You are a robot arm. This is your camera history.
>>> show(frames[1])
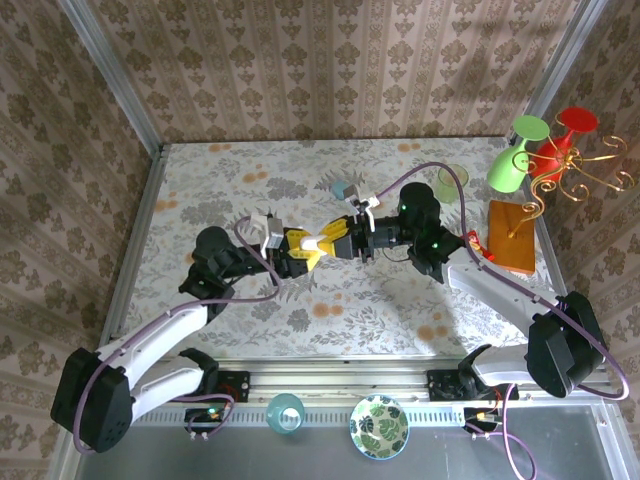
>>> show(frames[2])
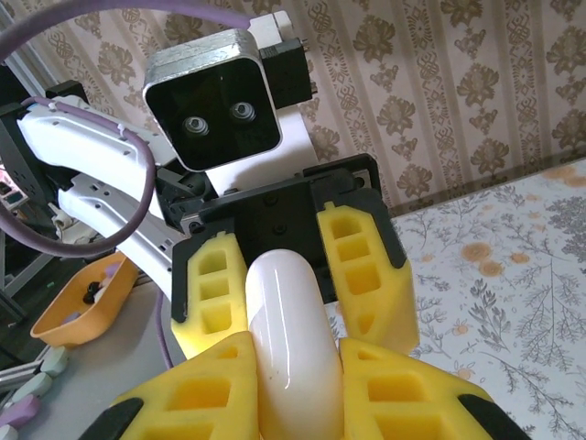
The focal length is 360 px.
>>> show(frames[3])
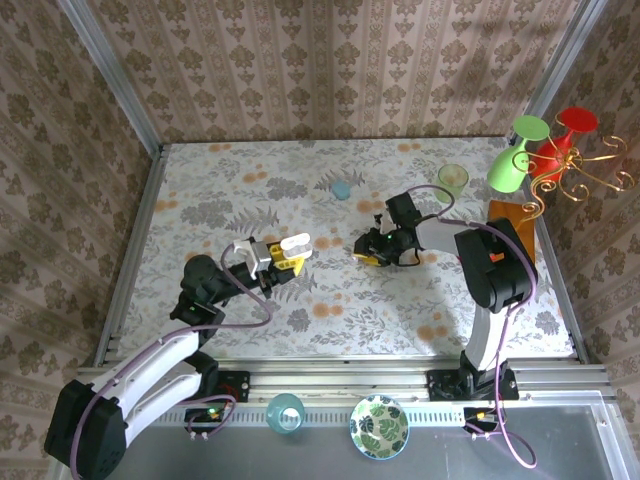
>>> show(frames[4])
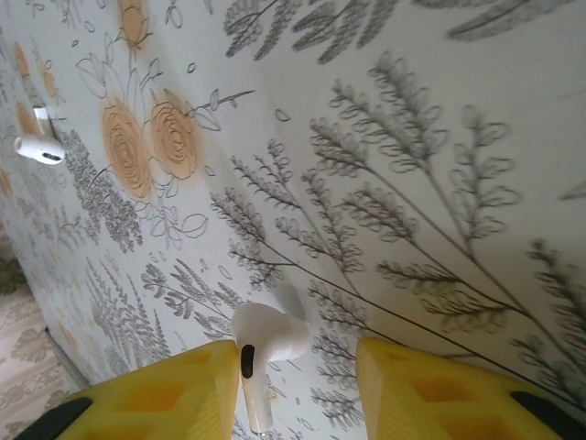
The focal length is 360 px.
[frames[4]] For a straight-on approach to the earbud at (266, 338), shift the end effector 0.3 inches to the left and 0.1 inches up.
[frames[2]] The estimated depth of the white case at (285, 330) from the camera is 3.2 inches.
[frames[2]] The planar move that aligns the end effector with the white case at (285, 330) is 0.1 inches to the left and 0.6 inches up.
